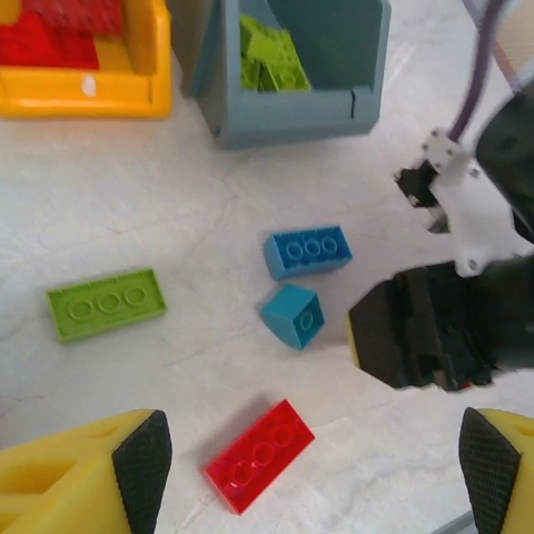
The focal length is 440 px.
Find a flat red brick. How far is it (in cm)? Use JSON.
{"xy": [259, 454], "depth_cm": 26.0}
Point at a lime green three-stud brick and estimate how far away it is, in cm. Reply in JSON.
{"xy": [107, 304], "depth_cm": 27.0}
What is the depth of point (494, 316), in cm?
20.5
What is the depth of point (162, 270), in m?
0.303
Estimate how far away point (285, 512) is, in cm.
27.1
